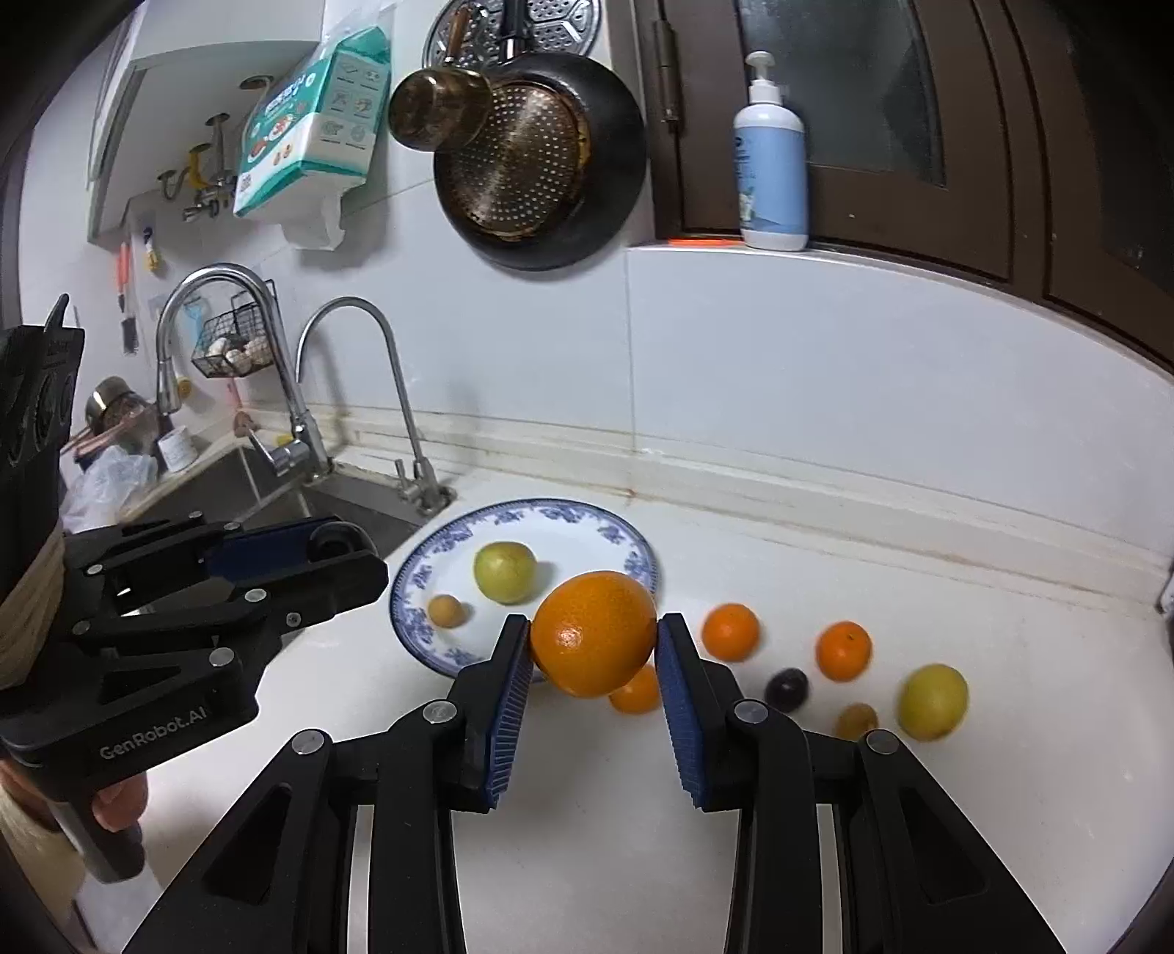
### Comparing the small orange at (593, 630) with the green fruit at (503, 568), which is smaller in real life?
The small orange.

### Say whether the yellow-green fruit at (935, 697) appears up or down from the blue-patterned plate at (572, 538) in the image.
Down.

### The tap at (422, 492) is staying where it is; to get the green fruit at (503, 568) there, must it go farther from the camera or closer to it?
Farther.

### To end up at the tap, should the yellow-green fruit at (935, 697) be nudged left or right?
Left.

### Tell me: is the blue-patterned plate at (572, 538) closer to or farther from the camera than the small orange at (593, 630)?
Farther.

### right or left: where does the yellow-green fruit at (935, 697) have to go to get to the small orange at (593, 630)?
Left.

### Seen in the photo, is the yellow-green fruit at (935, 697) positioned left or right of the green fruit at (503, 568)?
Right.

